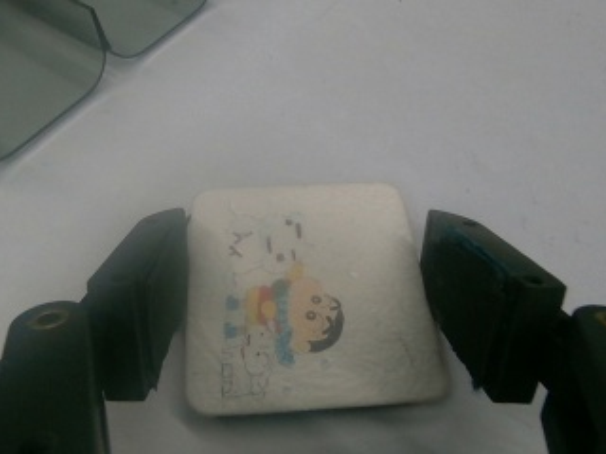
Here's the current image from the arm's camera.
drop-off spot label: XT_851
**Question:** How far from the spot at <194, 122> is the spot at <589, 241> in metres? Reply in plain English.
**Answer:** Best guess: 0.13 m.

**Question:** dist the spot at <216, 394> to the point at pixel <307, 292> in metres? Reply in plain English.
**Answer:** ~0.03 m

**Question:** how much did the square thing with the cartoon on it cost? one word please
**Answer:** unknown

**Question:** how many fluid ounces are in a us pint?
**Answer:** there are 16 us fluid ounces in a us pint.

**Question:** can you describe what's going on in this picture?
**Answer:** a pale, rounded square item with a faded cartoon print sits between two black gripper fingers. it's on a plain white surface, and part of something clear with a greenish tint shows in the top left corner.

**Question:** How far does the spot at <589, 241> lie from the point of view of this shot in metres? Reply in plain English.
**Answer:** 0.12 m from the camera.

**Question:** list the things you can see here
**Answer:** there's an off-white square with a cartoon print, a pair of black gripper fingers, a see-through greenish piece in the corner and a white surface.

**Question:** how far away is the point at pixel <307, 292> from the camera in this shot
[metres] Reply in plain English.
**Answer:** That's 0.09 m.

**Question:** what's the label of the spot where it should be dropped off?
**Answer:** the drop-off spot is labelled XT_851.

